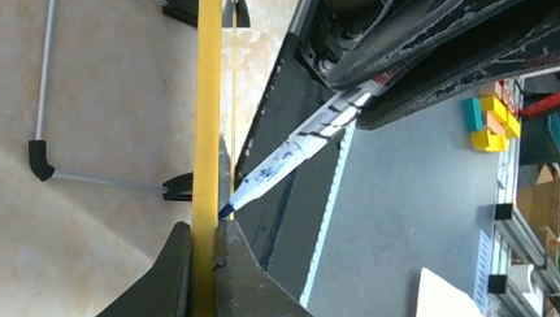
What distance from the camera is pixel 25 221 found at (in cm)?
31.7

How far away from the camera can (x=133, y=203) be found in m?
0.38

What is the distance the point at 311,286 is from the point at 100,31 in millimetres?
293

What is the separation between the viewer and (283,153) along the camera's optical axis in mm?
184

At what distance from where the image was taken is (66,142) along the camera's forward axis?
34.6cm

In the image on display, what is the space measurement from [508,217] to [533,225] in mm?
161

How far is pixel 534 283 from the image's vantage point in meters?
0.96

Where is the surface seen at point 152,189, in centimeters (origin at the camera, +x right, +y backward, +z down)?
(-9.2, -39.7, 2.2)

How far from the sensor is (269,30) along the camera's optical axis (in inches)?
21.30

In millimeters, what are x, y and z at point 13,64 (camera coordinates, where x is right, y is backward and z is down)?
(-163, -325, -58)

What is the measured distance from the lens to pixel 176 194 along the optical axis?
0.41 meters

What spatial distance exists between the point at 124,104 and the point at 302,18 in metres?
0.26

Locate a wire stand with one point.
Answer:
[46, 65]

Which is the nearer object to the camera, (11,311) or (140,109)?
(11,311)

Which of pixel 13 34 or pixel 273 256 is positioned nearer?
pixel 13 34

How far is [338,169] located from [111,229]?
286mm

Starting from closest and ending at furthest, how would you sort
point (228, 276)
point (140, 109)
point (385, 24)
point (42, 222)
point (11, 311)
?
point (228, 276) < point (385, 24) < point (11, 311) < point (42, 222) < point (140, 109)

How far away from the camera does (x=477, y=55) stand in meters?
0.17
